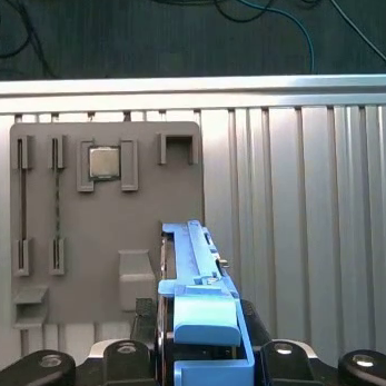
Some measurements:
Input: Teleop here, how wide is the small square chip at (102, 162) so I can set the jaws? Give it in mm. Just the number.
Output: 32
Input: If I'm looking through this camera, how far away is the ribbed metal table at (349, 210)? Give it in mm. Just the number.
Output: 518
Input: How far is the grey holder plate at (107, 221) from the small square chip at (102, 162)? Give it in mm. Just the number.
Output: 65
